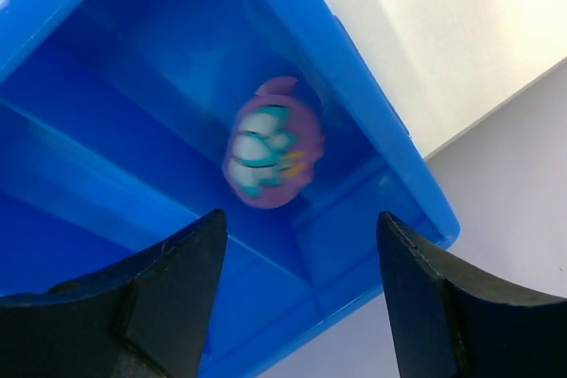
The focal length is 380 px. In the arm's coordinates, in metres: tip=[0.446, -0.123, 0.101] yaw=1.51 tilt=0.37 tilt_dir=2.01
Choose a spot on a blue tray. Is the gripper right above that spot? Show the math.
Blue tray: pixel (135, 53)
Going straight down, the gripper lands at: (278, 166)
Offset right in the image ≈ -0.052 m
Offset up in the image ≈ 0.043 m
Image right, in the arm's axes = (cos(yaw), sin(yaw)) = (cos(1.51), sin(1.51)) = (0.061, 0.998)
Image up, in the arm's axes = (-sin(yaw), cos(yaw)) = (-0.998, 0.061)
Move = offset right × image right + offset up × image up = -0.052 × (0.061, 0.998) + 0.043 × (-0.998, 0.061) = (-0.046, -0.049) m
New position = tip + move = (0.446, -0.123) + (-0.046, -0.049) = (0.400, -0.172) m
Distance to move = √((-0.046)² + (-0.049)²) = 0.067 m
Lined up (within 0.02 m)? 0.067 ≥ 0.02, so no
